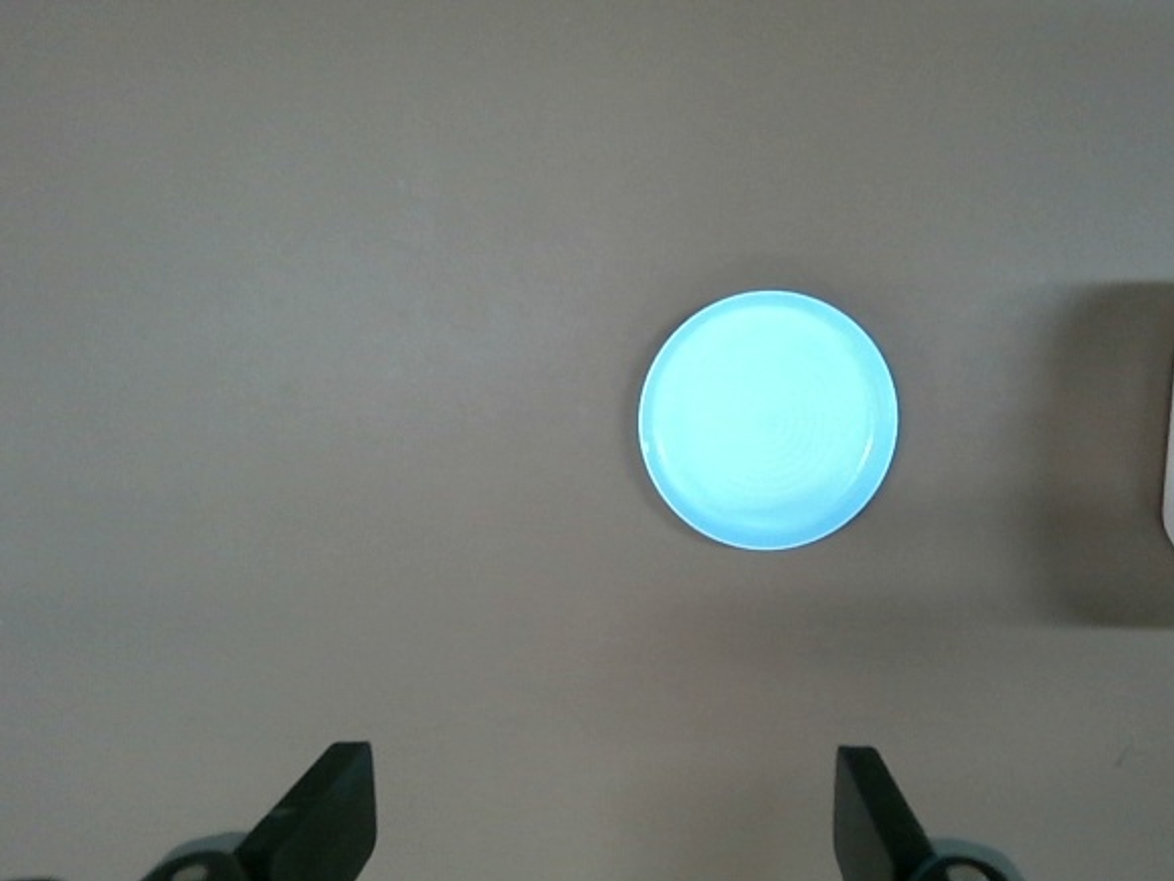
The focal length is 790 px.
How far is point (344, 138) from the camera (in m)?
0.565
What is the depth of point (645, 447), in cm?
57.0
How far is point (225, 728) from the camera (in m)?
0.617
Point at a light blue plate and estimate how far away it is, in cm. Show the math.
Pixel: (770, 399)
Endpoints: (639, 420), (898, 420)
Apparent size = 898 - 639 = 259 px
Real size ≈ 18.7 cm
Depth = focal length * real size / apparent size = 790 * 18.7 / 259 = 57.0 cm
